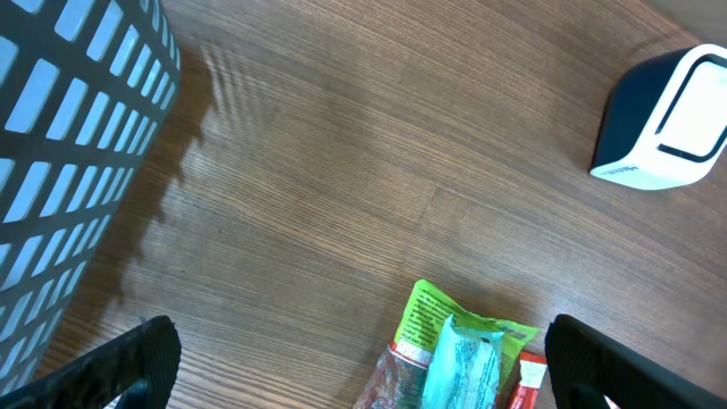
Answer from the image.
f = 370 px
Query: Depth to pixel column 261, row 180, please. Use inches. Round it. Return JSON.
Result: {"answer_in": 13}
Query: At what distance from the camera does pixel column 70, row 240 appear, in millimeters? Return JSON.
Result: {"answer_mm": 233}
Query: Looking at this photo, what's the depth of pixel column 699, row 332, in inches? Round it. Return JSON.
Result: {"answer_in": 17}
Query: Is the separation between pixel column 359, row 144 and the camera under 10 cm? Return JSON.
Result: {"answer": false}
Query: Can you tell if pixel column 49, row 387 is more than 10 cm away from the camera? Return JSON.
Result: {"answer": false}
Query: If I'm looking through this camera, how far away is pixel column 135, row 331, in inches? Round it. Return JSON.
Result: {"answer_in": 3}
